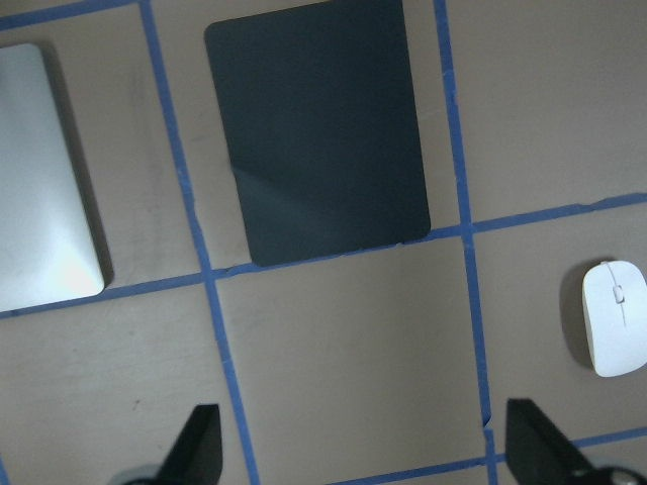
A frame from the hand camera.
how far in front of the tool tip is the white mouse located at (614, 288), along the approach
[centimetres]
26 centimetres

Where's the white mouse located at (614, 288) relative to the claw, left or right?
Right

